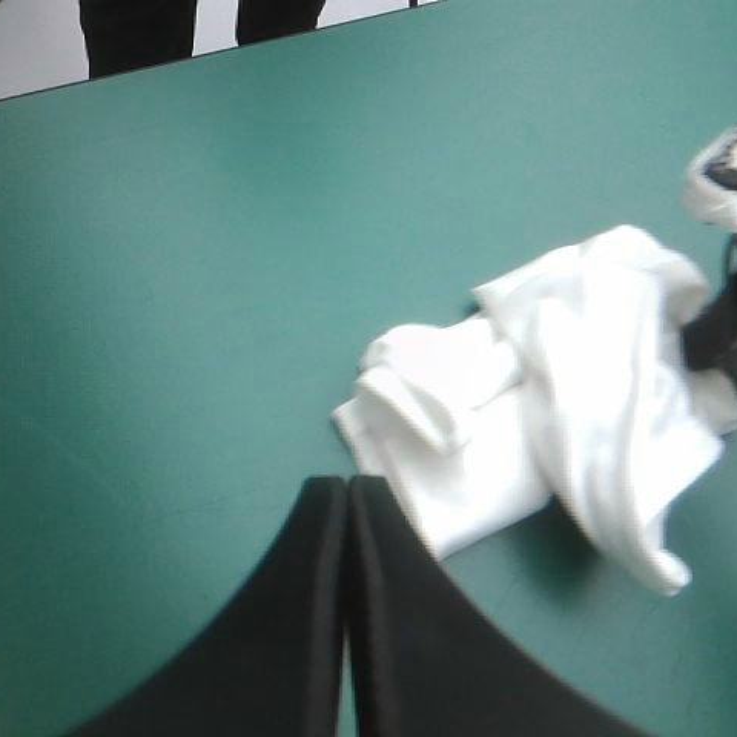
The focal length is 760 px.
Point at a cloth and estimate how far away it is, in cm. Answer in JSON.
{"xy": [561, 392], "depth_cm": 43.7}
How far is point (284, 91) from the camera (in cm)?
57.4
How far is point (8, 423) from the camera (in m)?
0.449
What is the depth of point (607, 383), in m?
0.435
